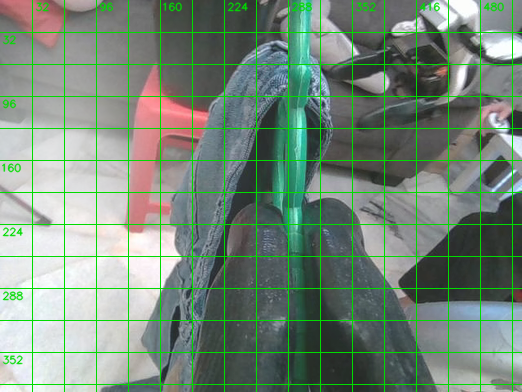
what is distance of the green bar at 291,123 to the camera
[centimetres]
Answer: ~8.5 cm
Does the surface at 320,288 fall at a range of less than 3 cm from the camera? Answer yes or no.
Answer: no
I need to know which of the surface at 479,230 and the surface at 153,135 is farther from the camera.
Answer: the surface at 153,135
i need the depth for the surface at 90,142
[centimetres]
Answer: ~114.2 cm
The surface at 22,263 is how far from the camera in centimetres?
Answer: ~81.3 cm
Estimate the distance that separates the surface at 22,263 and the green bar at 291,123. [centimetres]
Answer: ~96.2 cm
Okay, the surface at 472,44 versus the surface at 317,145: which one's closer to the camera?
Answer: the surface at 317,145
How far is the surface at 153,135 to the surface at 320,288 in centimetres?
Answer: ~78.9 cm
